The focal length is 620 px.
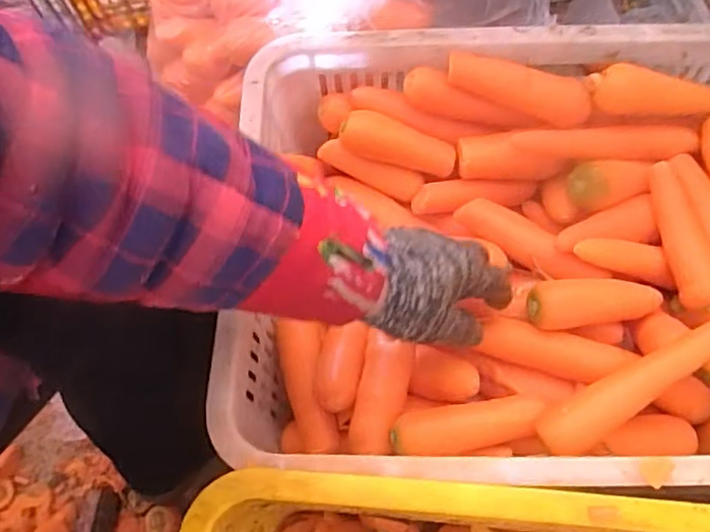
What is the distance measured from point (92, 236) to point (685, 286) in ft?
1.454

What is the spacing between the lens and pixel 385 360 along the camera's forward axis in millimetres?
467

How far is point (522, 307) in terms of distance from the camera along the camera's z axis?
19.43 inches

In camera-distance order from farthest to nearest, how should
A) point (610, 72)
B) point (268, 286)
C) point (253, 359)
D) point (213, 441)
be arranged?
point (610, 72), point (253, 359), point (213, 441), point (268, 286)

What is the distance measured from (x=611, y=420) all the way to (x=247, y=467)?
254 mm

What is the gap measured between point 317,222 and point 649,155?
1.219 ft

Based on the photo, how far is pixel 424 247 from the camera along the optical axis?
403mm

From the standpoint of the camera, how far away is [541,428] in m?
0.440

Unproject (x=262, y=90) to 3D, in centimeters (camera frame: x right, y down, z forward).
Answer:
(-7.7, -14.7, 52.1)

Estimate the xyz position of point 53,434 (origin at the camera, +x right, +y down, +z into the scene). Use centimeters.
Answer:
(-32.8, 18.3, 68.4)

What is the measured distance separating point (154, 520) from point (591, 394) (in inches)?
18.21

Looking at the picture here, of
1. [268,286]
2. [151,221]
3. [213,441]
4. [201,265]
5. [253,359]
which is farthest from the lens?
[253,359]

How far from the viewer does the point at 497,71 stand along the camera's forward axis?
0.532 metres

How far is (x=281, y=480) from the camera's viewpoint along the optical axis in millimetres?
386

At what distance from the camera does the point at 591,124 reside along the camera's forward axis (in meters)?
0.542

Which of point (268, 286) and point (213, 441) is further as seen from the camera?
point (213, 441)

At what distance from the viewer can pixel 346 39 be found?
52.7 centimetres

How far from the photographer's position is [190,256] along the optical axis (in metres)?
0.299

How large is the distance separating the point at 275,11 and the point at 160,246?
13.99 inches

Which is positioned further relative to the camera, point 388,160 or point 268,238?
point 388,160

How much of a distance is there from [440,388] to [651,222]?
244 millimetres

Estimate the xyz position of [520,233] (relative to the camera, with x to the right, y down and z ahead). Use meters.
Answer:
(0.141, -0.028, 0.521)

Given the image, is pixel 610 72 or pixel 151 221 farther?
pixel 610 72
